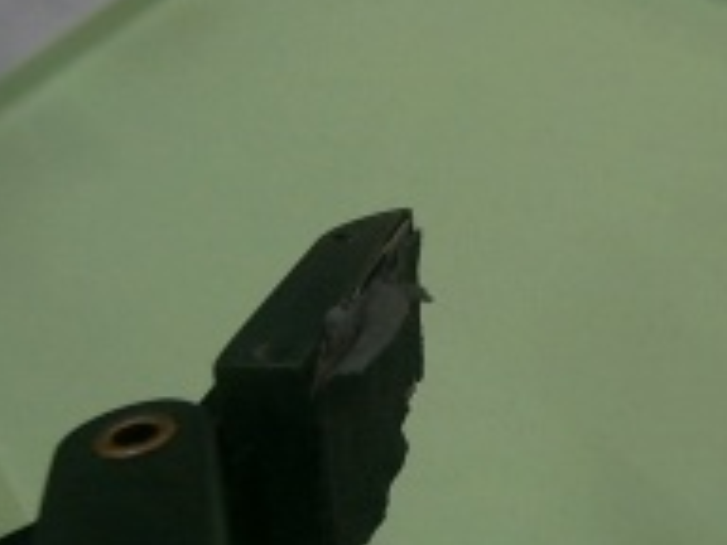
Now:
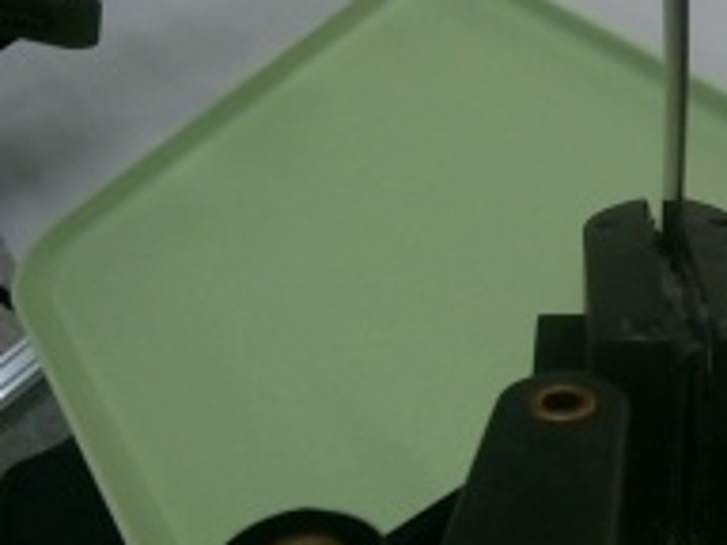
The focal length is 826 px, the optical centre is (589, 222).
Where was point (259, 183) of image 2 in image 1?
[147, 92]
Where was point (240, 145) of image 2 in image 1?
[127, 58]
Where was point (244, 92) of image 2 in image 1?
[132, 3]
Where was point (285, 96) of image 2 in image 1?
[181, 6]
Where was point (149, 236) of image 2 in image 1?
[16, 158]
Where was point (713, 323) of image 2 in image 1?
on the gripper
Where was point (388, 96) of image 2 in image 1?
out of view
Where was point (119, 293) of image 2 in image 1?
out of view
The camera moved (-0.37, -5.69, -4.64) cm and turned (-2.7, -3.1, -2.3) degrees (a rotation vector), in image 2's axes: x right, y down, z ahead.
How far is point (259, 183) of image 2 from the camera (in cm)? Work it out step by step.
Same point in image 1: (147, 92)
Lens distortion: small
Corrected for the turn = (147, 92) rotated by (2.7, 3.1, 2.3) degrees = (205, 39)
Shift in y = 39 - 183 = -144 px
Pixels from centre = 39 - 222 = -183 px
Depth = (focal length * move down - pixels from centre * move ahead) / shift = (826 * (-5.69) - (-183) * (-4.64)) / (-144) = (-4699.94 - 849.12) / (-144) = -5549.06 / (-144) = 38.5 cm
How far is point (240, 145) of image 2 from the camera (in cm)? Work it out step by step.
Same point in image 1: (127, 58)
Lens distortion: small
Corrected for the turn = (127, 58) rotated by (2.7, 3.1, 2.3) degrees = (187, 5)
Shift in y = 5 - 145 = -140 px
Pixels from centre = 5 - 222 = -217 px
Depth = (focal length * move down - pixels from centre * move ahead) / shift = (826 * (-5.69) - (-217) * (-4.64)) / (-140) = (-4699.94 - 1006.88) / (-140) = -5706.82 / (-140) = 40.8 cm
